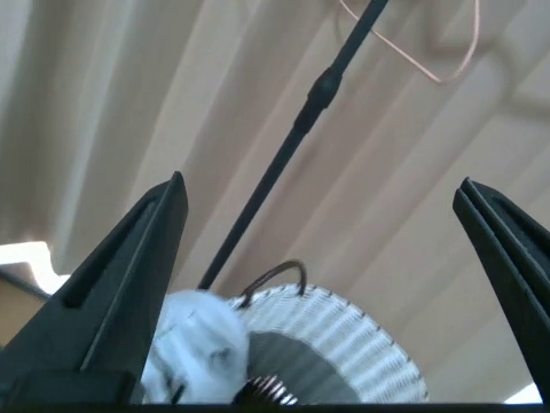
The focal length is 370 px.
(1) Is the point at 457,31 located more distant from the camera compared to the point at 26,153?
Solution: no
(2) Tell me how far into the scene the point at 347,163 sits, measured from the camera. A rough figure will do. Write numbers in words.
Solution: thirty inches
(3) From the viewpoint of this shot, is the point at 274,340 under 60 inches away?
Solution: yes
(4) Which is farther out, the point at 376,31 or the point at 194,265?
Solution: the point at 194,265
